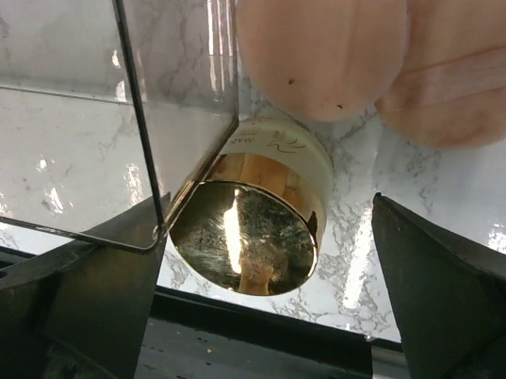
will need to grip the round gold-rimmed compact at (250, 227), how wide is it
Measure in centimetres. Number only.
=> 4.4
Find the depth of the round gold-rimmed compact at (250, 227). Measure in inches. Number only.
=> 4.9
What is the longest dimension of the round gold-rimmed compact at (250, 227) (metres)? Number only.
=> 0.067
